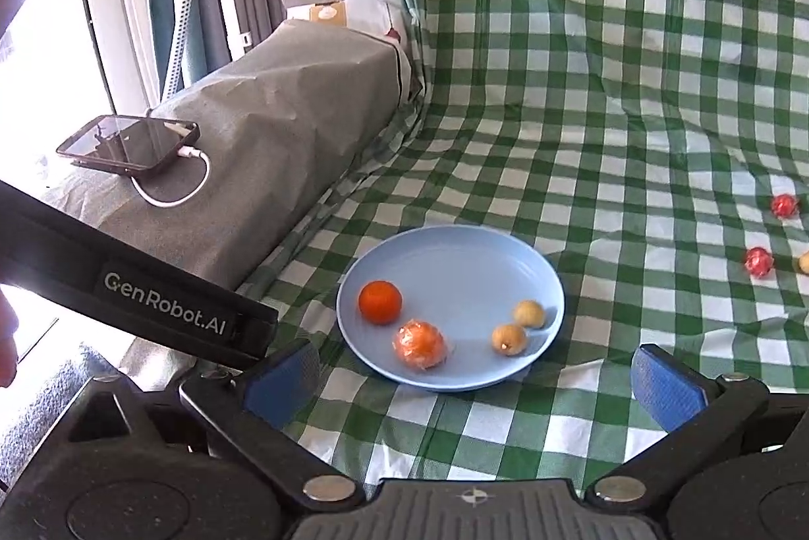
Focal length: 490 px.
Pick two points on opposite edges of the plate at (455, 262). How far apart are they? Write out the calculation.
Actual span ≈ 19.3 cm
Opposite edges: (335, 308), (564, 308)
Span in the image = 564 − 335 = 229 px
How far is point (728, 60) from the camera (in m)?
0.620
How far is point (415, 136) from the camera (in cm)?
68.3
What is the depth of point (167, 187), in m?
0.339
